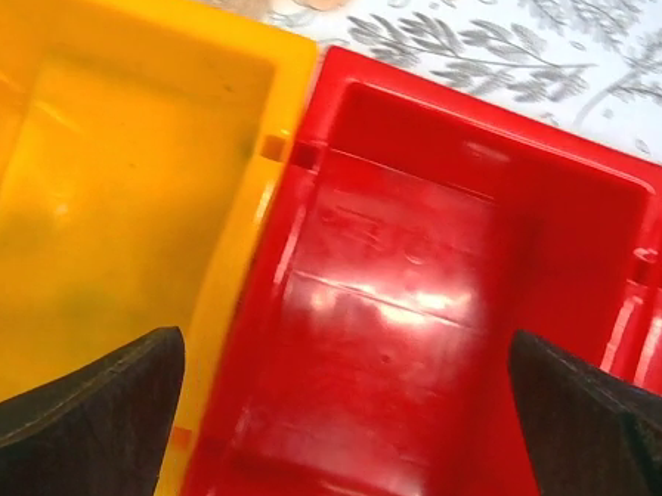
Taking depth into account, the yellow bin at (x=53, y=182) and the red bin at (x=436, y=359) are 7.0 inches apart.
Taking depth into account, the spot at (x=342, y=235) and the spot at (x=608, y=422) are 6.6 inches apart.
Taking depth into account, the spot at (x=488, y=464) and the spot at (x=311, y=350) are 3.4 inches apart.
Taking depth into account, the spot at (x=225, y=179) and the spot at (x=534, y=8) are 6.3 inches apart.
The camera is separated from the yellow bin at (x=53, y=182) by 9.5 inches.
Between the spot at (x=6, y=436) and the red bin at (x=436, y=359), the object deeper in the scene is the red bin at (x=436, y=359).
